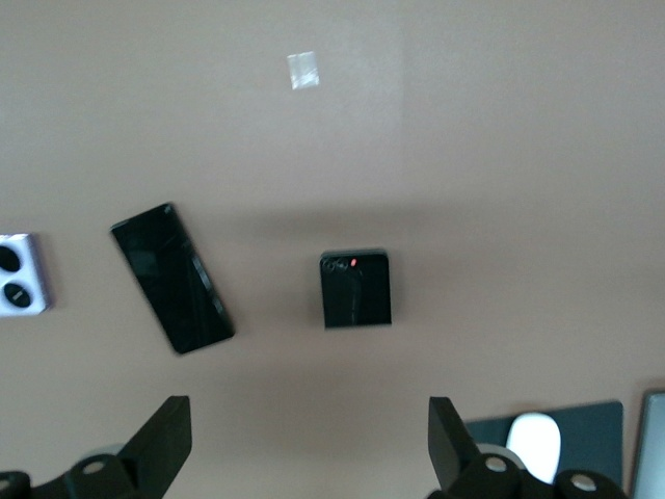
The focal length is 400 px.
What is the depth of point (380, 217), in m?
0.410
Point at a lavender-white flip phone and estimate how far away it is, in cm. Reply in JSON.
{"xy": [21, 272], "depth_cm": 41.4}
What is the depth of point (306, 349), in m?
0.452
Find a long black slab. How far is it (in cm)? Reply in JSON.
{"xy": [171, 277], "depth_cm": 41.9}
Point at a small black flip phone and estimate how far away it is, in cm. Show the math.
Pixel: (356, 288)
Edge pixels: (353, 250), (358, 326)
Apparent size = √((358 - 353)² + (326 - 250)²) = 76 px
Physical size ≈ 8.2 cm
Depth = focal length · physical size / apparent size = 400 · 8.2 / 76 = 43.2 cm
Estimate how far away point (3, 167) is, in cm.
40.0
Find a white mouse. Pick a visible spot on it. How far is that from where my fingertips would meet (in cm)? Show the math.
Where the fingertips would meet: at (310, 406), depth ≈ 16.4 cm
White mouse: at (532, 442), depth ≈ 46.5 cm
Ahead = object depth - fingertip depth = 46.5 - 16.4 = 30.1 cm
Right of the fingertips ≈ 23.9 cm
Down from the fingertips ≈ 15.7 cm
Distance = √(ahead² + right² + down²) = √(30.1² + 23.9² + 15.7²) = 41.5 cm
